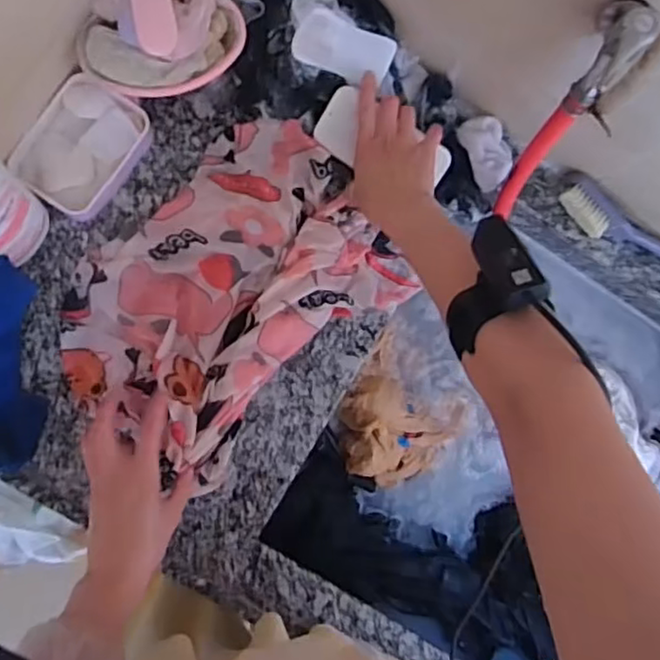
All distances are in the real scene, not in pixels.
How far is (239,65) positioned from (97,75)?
140 millimetres

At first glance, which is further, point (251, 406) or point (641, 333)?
point (641, 333)

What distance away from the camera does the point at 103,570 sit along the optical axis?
540 mm

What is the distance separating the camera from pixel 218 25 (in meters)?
0.630

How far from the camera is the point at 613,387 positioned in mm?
843

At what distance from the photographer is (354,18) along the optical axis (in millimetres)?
656

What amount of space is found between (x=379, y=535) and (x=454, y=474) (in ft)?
0.408

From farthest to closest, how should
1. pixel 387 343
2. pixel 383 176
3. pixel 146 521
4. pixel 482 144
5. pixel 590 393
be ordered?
pixel 387 343 → pixel 482 144 → pixel 383 176 → pixel 146 521 → pixel 590 393

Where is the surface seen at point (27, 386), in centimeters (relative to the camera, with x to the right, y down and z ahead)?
(-29.6, 5.5, 63.6)

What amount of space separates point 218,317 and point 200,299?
2.5 cm

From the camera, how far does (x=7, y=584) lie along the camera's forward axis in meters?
1.361

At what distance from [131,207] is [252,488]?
0.314 metres

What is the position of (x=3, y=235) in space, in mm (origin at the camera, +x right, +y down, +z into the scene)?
(-280, -81, 557)

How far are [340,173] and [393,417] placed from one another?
30.0 centimetres

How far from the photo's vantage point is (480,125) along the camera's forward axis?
706 millimetres

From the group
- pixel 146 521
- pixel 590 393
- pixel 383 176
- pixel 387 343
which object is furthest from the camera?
pixel 387 343

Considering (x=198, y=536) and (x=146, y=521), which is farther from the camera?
(x=198, y=536)

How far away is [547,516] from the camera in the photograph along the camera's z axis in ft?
1.189

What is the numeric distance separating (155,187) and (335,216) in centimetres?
19.0

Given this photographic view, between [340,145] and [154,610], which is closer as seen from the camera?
[340,145]

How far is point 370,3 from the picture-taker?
0.644 meters

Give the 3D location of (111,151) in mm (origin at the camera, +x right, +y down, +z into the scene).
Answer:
(-218, -179, 650)

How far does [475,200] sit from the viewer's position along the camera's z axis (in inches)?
28.05
